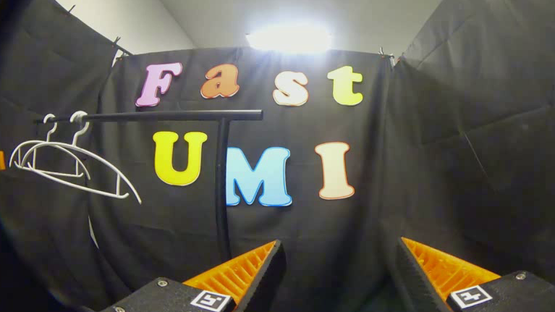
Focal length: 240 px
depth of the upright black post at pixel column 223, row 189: 35.7 centimetres
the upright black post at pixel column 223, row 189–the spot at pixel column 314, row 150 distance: 78.9 centimetres
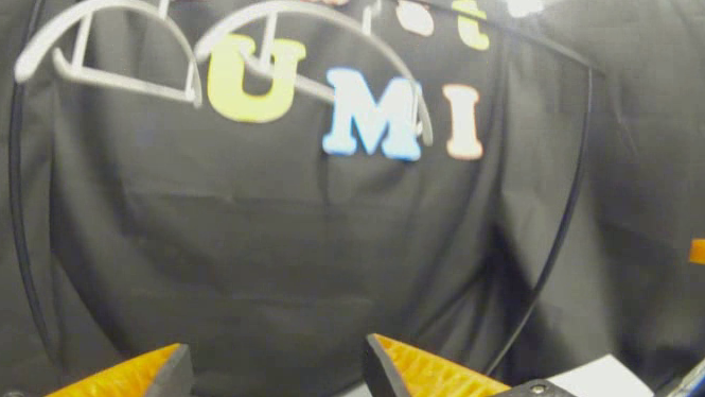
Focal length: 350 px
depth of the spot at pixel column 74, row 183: 73.0 centimetres
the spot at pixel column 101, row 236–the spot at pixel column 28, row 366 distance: 58.1 centimetres
